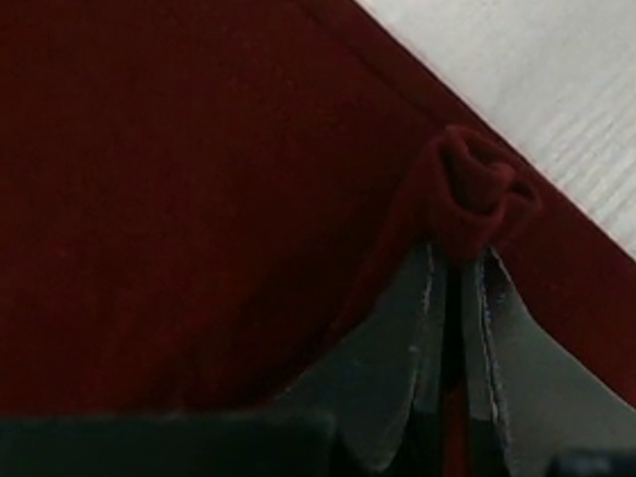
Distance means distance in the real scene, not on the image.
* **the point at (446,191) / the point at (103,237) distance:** 3.0in
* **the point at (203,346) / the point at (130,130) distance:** 1.8in
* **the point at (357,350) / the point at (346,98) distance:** 3.6in
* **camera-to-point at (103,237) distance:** 7.4in
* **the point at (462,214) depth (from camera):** 5.6in
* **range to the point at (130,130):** 7.2in
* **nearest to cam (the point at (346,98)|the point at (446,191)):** The point at (446,191)
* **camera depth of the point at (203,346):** 7.5in
